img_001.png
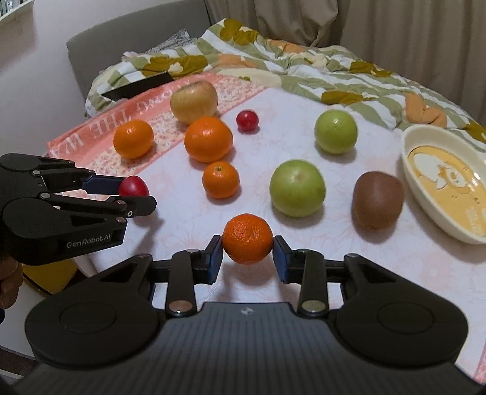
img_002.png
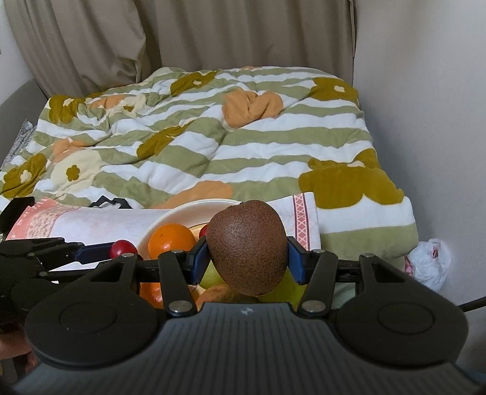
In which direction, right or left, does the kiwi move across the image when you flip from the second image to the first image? right
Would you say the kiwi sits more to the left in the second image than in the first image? yes
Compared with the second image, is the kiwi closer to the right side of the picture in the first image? yes
